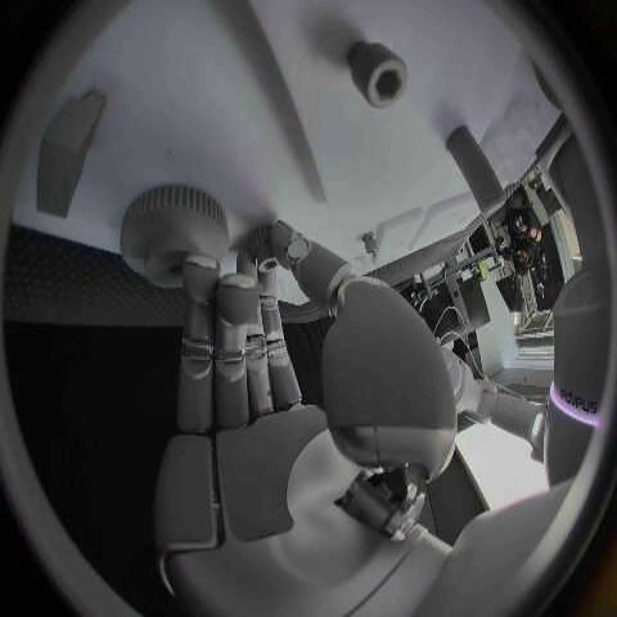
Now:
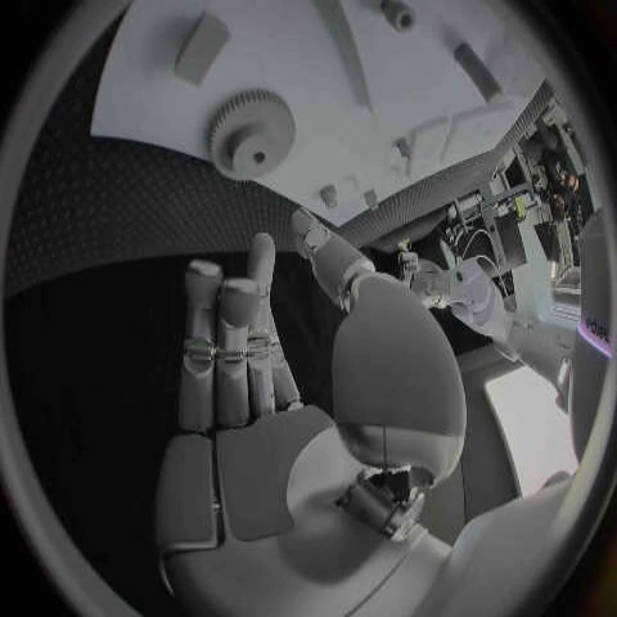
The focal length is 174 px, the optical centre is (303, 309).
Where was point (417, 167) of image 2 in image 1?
[384, 256]
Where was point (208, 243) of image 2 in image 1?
[152, 318]
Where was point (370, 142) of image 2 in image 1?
[331, 236]
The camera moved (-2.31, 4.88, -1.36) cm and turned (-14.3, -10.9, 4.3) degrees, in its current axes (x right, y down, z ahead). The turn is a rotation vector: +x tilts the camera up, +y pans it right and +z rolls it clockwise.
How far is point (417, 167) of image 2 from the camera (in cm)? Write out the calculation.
In image 1: (384, 256)
Lens distortion: too large to triangulate
Depth: about 19.7 cm
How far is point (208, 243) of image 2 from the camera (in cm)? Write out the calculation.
In image 1: (152, 318)
Lens distortion: too large to triangulate
Depth: about 21.7 cm
